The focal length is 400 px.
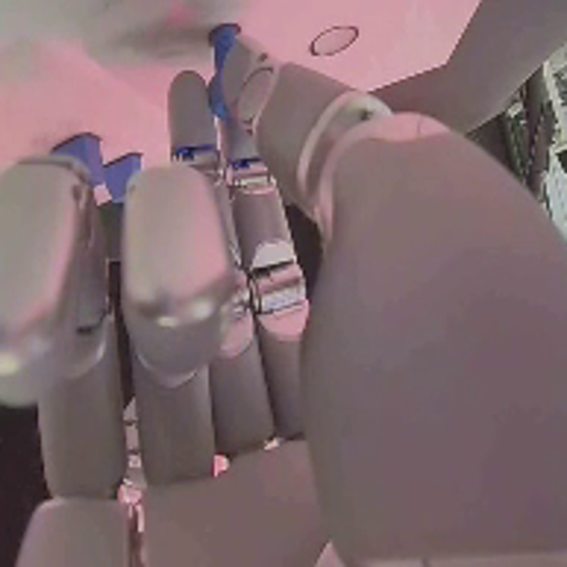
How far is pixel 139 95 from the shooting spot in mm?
148

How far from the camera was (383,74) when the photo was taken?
0.224 meters

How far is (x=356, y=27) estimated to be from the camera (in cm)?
15.4

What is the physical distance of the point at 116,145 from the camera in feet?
0.595

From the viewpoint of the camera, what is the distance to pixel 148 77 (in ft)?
0.455

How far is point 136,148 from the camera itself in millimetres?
193

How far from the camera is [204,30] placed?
0.122m

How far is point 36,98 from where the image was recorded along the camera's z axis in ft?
0.404

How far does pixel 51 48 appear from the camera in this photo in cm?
10.4
